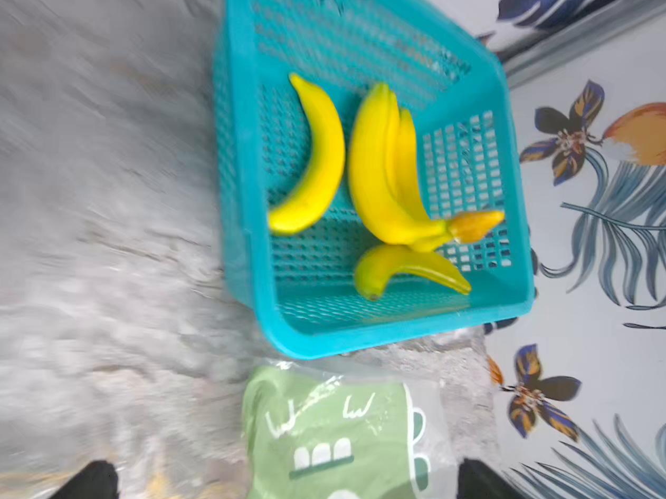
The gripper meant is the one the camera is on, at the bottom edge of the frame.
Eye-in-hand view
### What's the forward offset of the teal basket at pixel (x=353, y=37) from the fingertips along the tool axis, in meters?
0.303 meters.

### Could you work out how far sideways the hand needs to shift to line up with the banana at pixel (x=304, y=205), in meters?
0.013 meters right.

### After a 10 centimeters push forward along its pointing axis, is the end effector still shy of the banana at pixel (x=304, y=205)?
Yes.

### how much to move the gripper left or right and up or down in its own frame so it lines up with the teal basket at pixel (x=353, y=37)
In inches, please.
2.3 inches right, 5.0 inches up.

